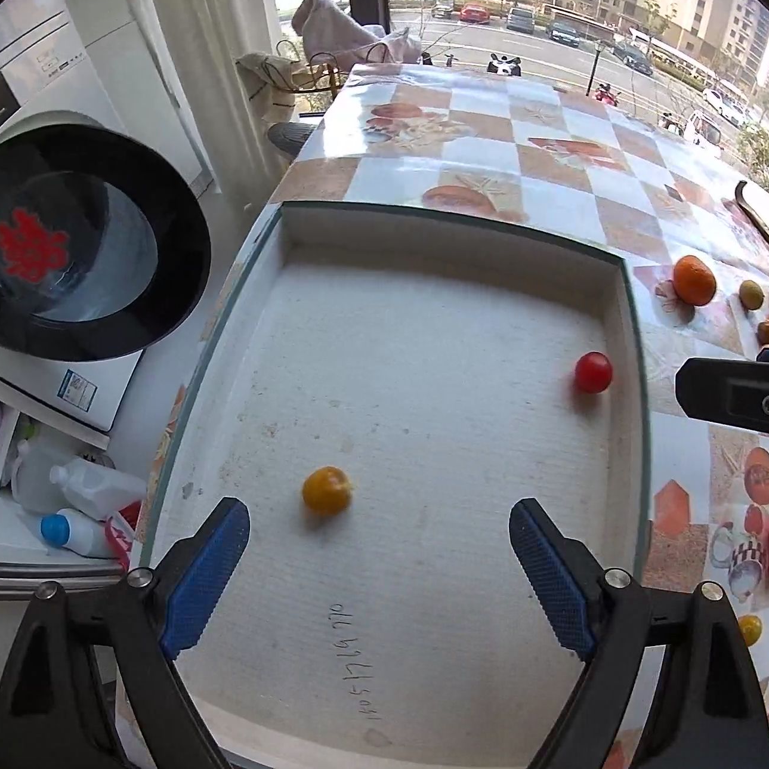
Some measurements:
**Someone behind the camera is looking at the orange near (327, 490). Which way should they turn their head to see the red cherry tomato near (592, 371), right or left? Answer in JSON.**
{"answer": "right"}

**If this photo were mirrored top-to-bottom, would the orange near (327, 490) appear on the left or right of the red cherry tomato near (592, 371)? Answer in JSON.**
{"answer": "left"}

**Ranked by vertical place in the image, with rank 1 nearest the top edge, which of the red cherry tomato near (592, 371) or the orange near (327, 490) has the lower-numbered rank? Answer in JSON.**
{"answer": "the red cherry tomato"}

